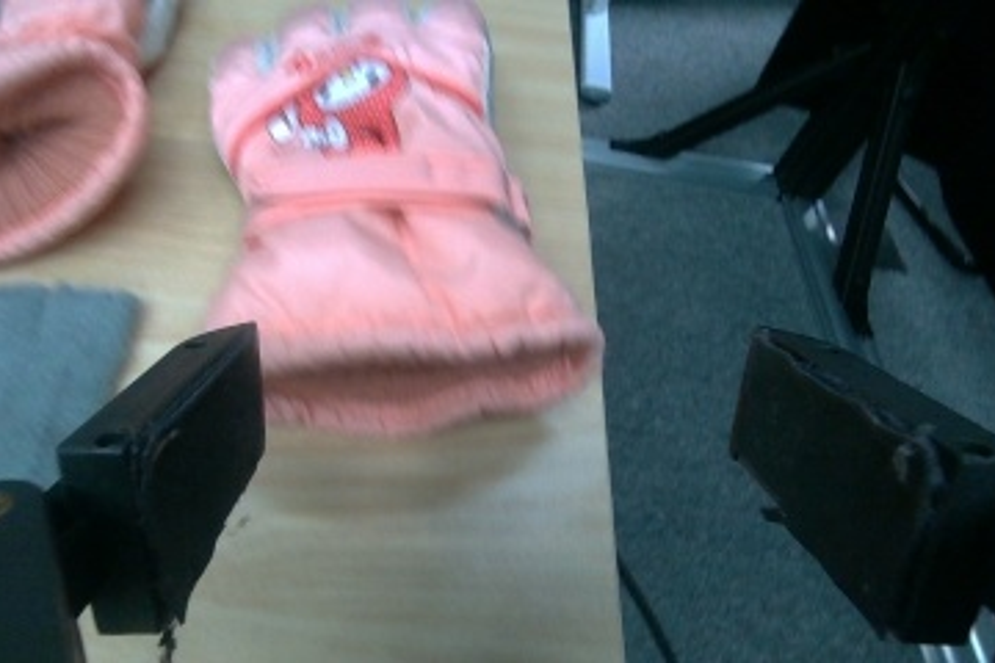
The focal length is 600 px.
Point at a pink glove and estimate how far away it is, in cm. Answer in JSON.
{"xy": [424, 327], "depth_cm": 13.0}
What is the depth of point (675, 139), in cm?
117.4
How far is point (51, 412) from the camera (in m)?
0.152
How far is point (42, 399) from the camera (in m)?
0.154
